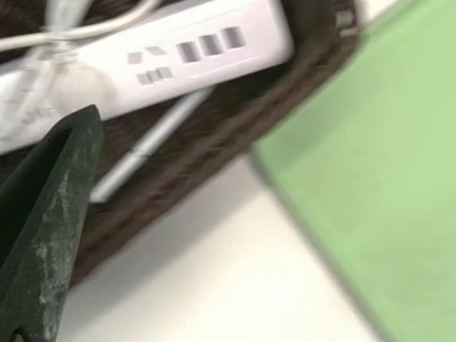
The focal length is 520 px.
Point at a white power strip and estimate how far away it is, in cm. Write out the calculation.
Pixel: (214, 38)
Edge pixels: (93, 42), (118, 115)
Span in pixels = √((118 − 93)² + (115 − 42)²) = 77 px
Physical span ≈ 4.6 cm
Depth = focal length × physical span ÷ span in pixels = 520 × 4.6 ÷ 77 = 31.1 cm
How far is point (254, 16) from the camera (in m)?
0.291
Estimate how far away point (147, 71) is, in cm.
30.6
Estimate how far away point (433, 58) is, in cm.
34.4
